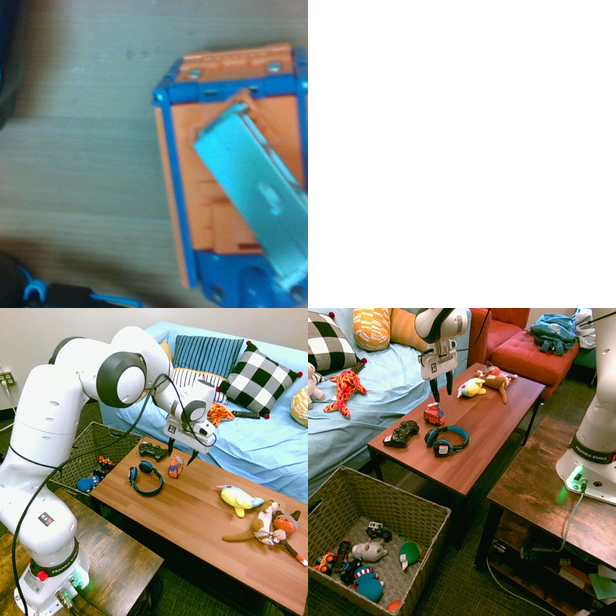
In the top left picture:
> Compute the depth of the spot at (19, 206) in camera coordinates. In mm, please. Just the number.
258
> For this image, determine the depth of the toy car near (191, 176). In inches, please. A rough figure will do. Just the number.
7
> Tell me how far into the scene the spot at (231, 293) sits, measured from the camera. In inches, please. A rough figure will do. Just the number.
7
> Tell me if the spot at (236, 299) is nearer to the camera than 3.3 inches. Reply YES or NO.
NO.
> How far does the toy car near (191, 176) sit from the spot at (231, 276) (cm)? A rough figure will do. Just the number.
3
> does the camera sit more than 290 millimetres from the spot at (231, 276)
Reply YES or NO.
NO.
